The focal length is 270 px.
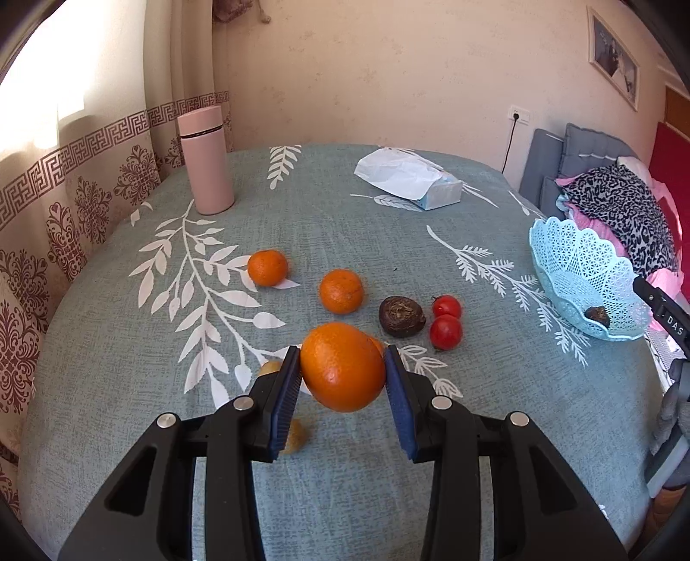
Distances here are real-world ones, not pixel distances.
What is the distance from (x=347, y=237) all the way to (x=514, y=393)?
25.0 cm

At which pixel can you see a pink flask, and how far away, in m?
(206, 161), 0.309 m

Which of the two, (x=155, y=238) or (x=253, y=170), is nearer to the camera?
(x=155, y=238)

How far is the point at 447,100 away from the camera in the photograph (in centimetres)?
102.1

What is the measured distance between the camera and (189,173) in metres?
0.319

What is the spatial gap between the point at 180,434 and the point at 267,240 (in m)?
0.273

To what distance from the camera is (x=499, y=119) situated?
108.5cm

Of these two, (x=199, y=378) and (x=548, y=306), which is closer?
(x=199, y=378)

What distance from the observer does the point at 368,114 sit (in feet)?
3.460

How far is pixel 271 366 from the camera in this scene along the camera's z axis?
170 millimetres

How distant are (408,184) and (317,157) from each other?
215 millimetres

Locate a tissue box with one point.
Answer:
(410, 179)

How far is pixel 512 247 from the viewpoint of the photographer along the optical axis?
13.08 inches

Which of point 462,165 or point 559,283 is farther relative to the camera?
point 462,165

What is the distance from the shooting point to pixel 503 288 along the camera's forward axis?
27.0 centimetres

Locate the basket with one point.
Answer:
(574, 276)

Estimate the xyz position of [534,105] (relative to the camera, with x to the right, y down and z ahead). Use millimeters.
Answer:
(1157, -1082, 1000)

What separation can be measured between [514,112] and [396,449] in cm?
171.8

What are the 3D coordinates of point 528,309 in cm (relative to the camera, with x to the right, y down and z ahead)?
(21.3, 2.7, 24.9)

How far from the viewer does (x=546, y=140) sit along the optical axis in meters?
1.085
